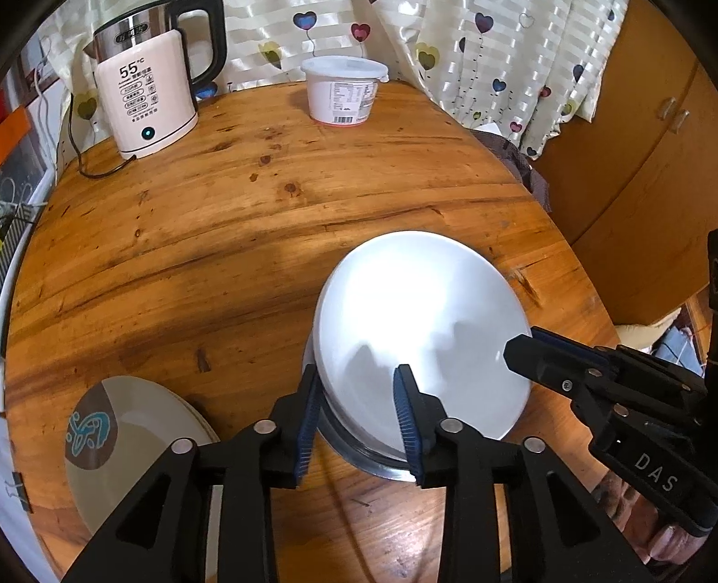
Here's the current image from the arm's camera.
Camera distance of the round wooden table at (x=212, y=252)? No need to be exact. Around 9 in.
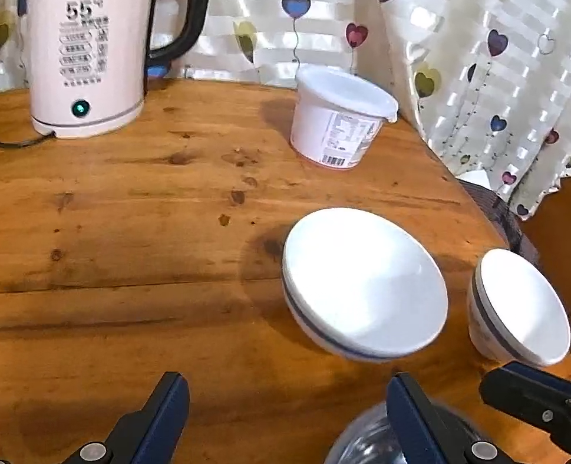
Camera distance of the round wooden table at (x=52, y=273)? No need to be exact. Around 9 in.
